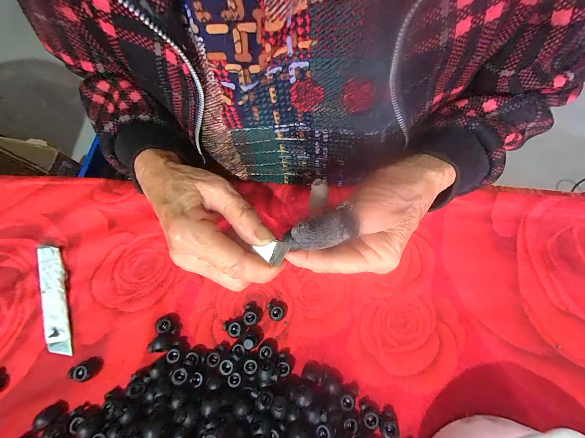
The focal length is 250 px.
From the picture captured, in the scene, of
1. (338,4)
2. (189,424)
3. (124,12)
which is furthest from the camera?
(189,424)

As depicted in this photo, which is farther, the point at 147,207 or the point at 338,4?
the point at 147,207

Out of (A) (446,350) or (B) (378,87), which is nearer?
(B) (378,87)

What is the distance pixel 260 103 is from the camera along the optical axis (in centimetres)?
19.2

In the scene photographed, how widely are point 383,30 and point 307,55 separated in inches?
1.83

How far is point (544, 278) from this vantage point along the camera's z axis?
0.250 meters

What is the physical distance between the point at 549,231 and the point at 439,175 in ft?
0.622

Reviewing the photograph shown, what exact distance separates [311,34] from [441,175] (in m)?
0.132

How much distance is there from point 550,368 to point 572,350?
0.029 m

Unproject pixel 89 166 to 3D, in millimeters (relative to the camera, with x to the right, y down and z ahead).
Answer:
(-449, -117, 551)

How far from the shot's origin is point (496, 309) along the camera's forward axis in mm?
244

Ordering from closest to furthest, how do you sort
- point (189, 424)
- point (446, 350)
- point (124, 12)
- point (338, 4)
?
point (338, 4) → point (124, 12) → point (189, 424) → point (446, 350)

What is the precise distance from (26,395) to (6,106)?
3.653 ft

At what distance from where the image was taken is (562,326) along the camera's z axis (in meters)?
0.240

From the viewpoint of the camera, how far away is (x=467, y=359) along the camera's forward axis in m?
0.228

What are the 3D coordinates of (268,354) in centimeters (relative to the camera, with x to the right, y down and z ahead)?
(-2.2, 12.1, 22.1)

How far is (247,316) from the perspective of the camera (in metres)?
0.230

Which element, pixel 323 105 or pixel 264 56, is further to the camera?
pixel 323 105

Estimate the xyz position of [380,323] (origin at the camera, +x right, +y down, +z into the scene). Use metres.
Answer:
(0.085, 0.101, 0.240)

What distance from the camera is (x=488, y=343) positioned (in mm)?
235

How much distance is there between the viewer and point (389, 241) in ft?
0.582

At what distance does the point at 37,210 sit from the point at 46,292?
9.2cm

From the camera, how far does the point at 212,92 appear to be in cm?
18.8
